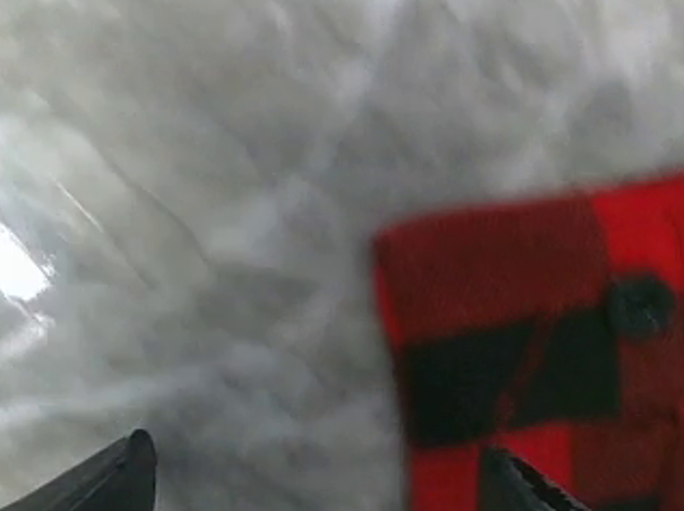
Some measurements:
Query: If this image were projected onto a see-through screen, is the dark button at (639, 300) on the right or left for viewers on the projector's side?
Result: Right
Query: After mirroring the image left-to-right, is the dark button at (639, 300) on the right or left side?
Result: Left
